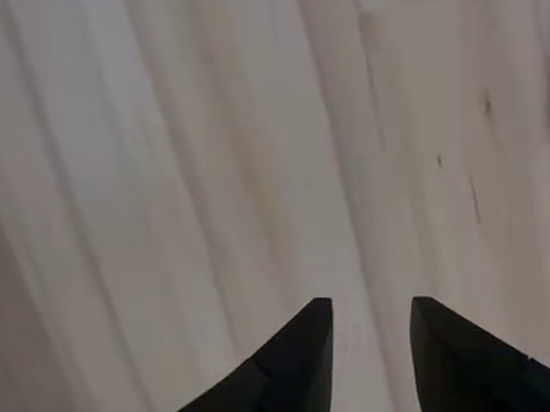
[request] How much distance separates the camera from the point at column 511, row 324?
[reply] About 20.6 centimetres.
[request] I'm trying to figure out if the point at column 313, row 110 or the point at column 434, row 366 is closer to the camera. Which?
[reply] Looks like the point at column 434, row 366.
[request] Please report the distance between the lens and the point at column 42, row 316.
[reply] Looks like 17.8 centimetres.
